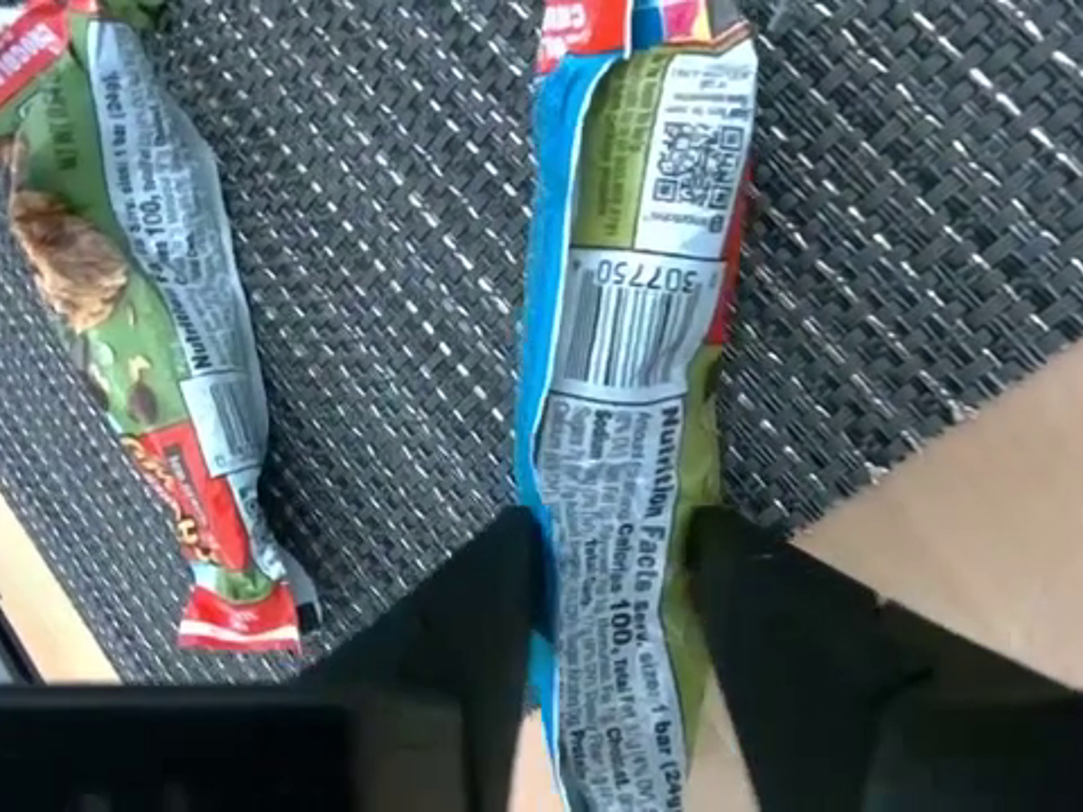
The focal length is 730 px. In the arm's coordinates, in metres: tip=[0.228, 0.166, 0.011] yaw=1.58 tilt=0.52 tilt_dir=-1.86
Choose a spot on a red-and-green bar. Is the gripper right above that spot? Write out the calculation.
Red-and-green bar: at (136, 339)
Where the gripper would land: (616, 533)
Gap right in the picture ~ -0.095 m
Gap up in the picture ~ 0.025 m
Picture right, in the arm's axes = (cos(yaw), sin(yaw)) = (cos(1.58), sin(1.58)) = (-0.009, 1.000)
Picture up, in the arm's axes = (-sin(yaw), cos(yaw)) = (-1.000, -0.009)
Move = gap right * picture right + gap up * picture up = -0.095 * (-0.009, 1.000) + 0.025 * (-1.000, -0.009) = (-0.024, -0.095) m
New position = tip + move = (0.228, 0.166) + (-0.024, -0.095) = (0.204, 0.071) m
Distance to move = sqrt((-0.024)**2 + (-0.095)**2) = 0.098 m
Lined up (within 0.02 m)? 0.098 >= 0.02, so no
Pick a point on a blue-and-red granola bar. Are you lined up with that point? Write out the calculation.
Blue-and-red granola bar: at (614, 386)
Where the gripper would land: (616, 533)
Gap right in the picture ~ 0.004 m
Gap up in the picture ~ 0.025 m
Picture right, in the arm's axes = (cos(yaw), sin(yaw)) = (cos(1.58), sin(1.58)) = (-0.009, 1.000)
Picture up, in the arm's axes = (-sin(yaw), cos(yaw)) = (-1.000, -0.009)
Move = gap right * picture right + gap up * picture up = 0.004 * (-0.009, 1.000) + 0.025 * (-1.000, -0.009) = (-0.025, 0.004) m
New position = tip + move = (0.228, 0.166) + (-0.025, 0.004) = (0.203, 0.170) m
Distance to move = sqrt((-0.025)**2 + 0.004**2) = 0.025 m
Lined up (within 0.02 m)? 0.025 >= 0.02, so no
